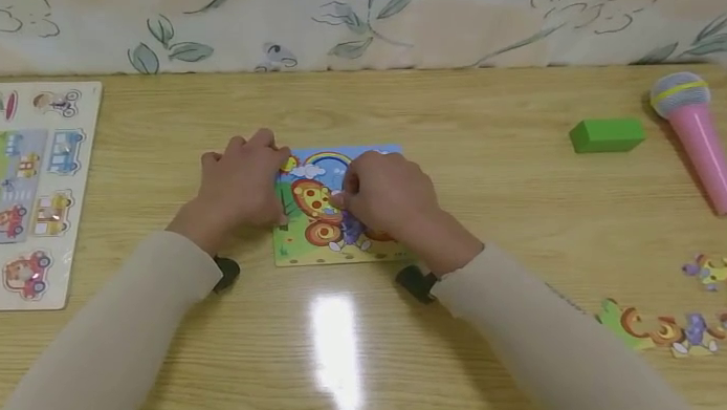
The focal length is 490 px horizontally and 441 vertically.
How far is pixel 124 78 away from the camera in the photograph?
561 mm

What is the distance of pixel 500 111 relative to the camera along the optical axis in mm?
612

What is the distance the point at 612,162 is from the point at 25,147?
25.62 inches

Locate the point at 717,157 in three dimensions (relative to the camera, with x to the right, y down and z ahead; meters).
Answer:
(0.367, -0.055, 0.583)

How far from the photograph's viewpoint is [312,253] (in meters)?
0.494

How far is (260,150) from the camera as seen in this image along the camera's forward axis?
0.452 metres

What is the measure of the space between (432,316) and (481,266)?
0.108 m

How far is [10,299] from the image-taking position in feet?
1.395

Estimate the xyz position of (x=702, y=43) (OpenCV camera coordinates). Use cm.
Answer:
(39.5, -21.1, 65.8)

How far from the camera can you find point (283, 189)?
1.703 ft

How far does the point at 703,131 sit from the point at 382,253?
0.380m

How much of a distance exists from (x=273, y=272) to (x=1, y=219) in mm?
288

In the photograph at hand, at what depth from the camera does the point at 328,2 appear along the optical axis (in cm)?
49.8

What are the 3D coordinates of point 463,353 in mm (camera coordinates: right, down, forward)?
(92, 154, 477)

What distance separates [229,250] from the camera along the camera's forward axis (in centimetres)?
48.4

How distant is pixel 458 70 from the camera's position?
0.634m

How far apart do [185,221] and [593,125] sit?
45.4cm

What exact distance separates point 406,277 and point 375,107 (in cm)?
23.2
